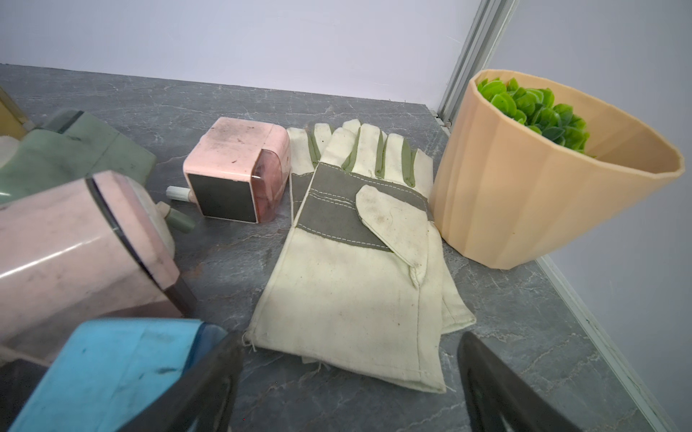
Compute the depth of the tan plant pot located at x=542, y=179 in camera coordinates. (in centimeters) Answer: The depth is 15.0 centimeters.
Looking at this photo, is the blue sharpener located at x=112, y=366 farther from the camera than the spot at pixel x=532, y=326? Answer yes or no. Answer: No
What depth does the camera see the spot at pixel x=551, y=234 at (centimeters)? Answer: I'd say 16.9 centimeters.
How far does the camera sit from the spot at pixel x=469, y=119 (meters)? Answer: Looks like 0.177 meters.
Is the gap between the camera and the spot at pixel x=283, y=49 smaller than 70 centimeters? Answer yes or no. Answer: Yes
